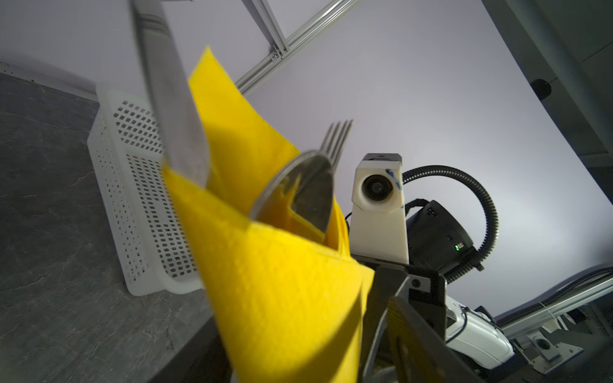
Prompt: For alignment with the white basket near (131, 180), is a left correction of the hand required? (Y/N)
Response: Y

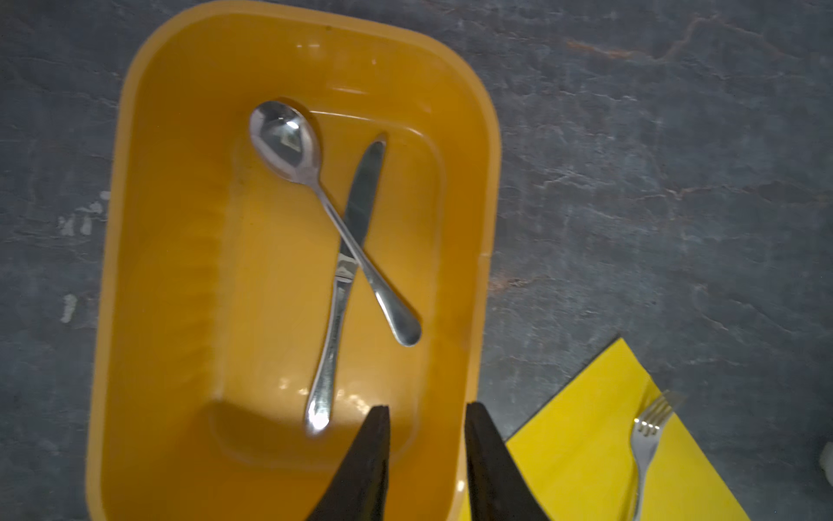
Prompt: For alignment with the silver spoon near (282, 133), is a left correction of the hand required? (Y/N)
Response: Y

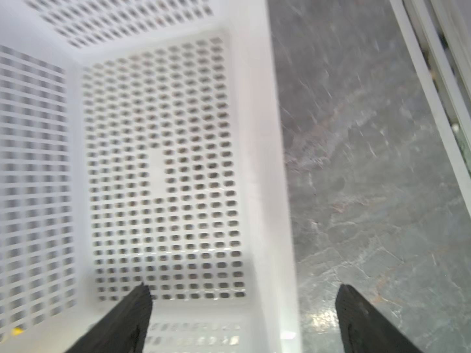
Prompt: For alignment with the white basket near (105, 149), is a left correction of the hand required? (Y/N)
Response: Y

